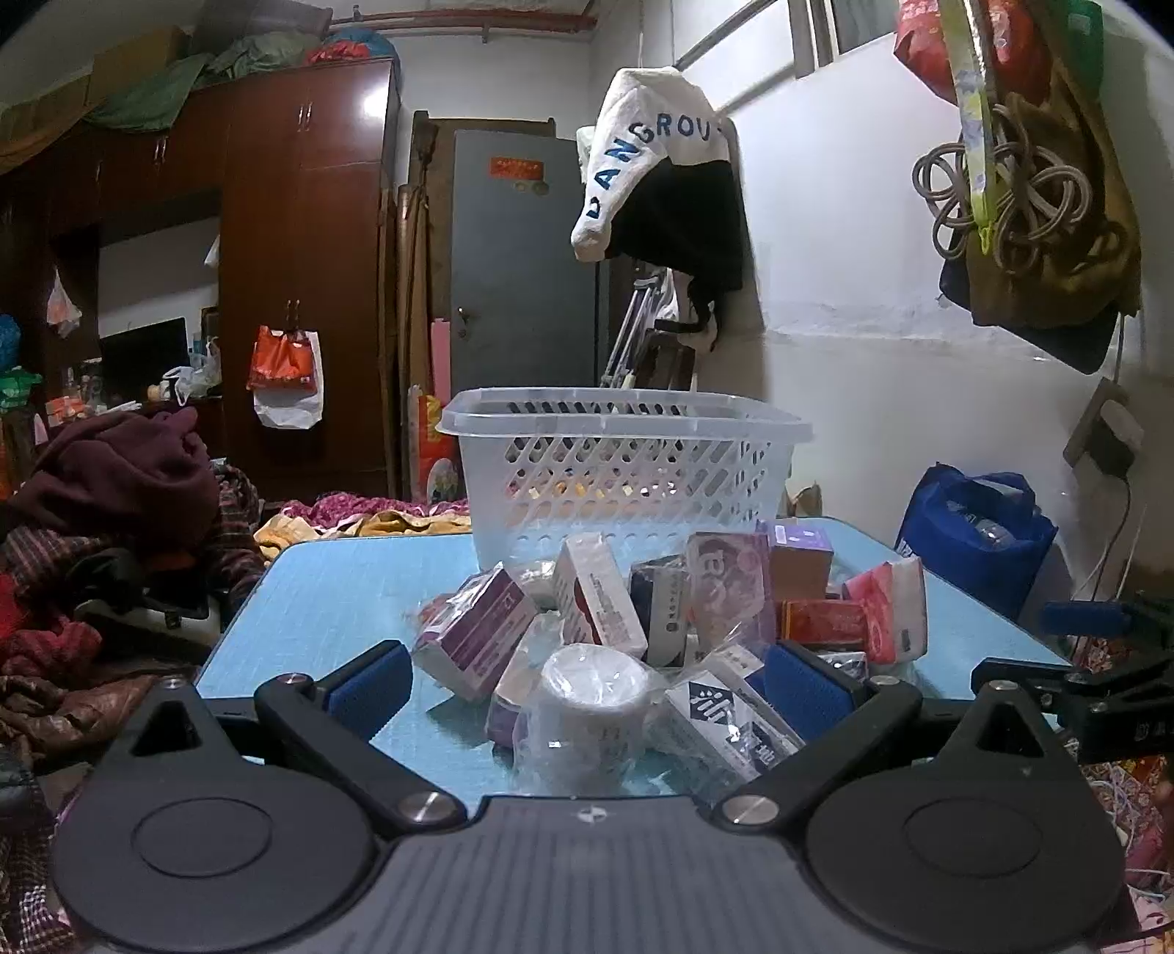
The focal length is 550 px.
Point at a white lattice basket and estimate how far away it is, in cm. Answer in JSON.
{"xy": [646, 468], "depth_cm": 39.2}
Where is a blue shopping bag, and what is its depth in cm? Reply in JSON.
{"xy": [976, 531], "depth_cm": 63.8}
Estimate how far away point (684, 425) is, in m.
0.37
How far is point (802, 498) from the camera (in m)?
1.18
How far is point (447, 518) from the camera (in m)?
1.27
